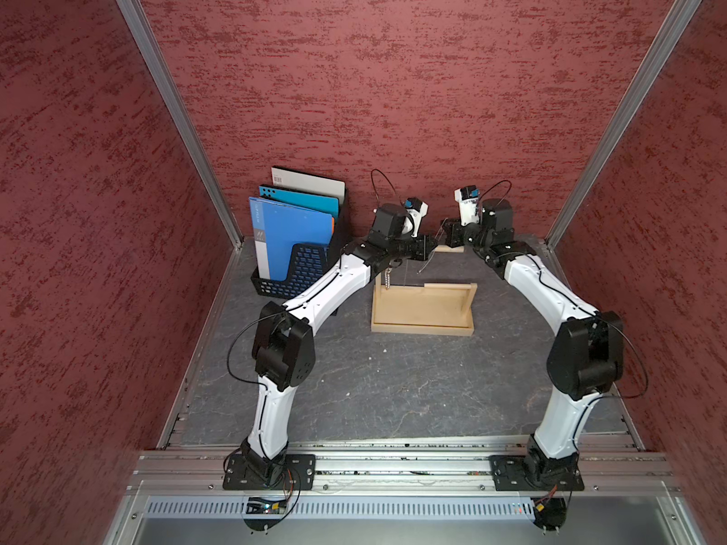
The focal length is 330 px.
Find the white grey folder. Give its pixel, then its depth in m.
(306, 183), 0.997 m
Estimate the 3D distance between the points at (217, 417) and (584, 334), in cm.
84.3
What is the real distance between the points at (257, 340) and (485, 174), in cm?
85.6
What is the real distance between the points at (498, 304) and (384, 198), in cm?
51.3
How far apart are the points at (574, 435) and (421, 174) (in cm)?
78.7
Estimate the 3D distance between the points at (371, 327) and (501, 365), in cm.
38.5
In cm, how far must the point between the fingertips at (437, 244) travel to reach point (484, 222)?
16.1
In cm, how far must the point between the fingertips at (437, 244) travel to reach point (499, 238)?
18.3
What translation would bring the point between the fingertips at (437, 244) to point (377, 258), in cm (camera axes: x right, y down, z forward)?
-15.3, 4.4, -20.7
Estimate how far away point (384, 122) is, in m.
0.917
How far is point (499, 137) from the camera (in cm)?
95.5
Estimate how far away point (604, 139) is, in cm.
94.2
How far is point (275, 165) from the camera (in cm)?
102.0
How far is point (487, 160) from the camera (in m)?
1.012
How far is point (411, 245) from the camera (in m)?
0.762
